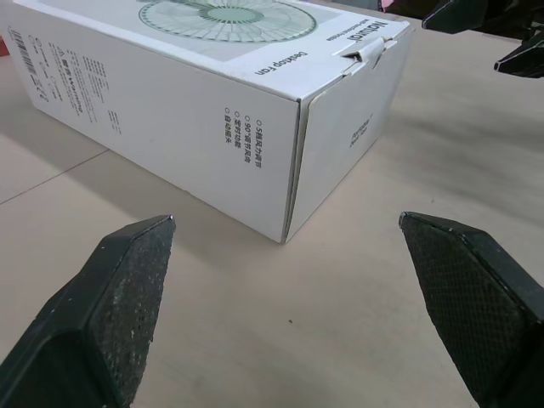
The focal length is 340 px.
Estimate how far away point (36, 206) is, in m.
0.201
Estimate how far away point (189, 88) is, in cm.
16.2
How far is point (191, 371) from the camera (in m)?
0.134
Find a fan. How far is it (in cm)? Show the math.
Pixel: (257, 21)
Edge pixels: (143, 21), (315, 21)
Span in pixels = 315 − 143 = 172 px
True span ≈ 10.9 cm
Depth = focal length × true span ÷ span in pixels = 340 × 10.9 ÷ 172 = 21.5 cm
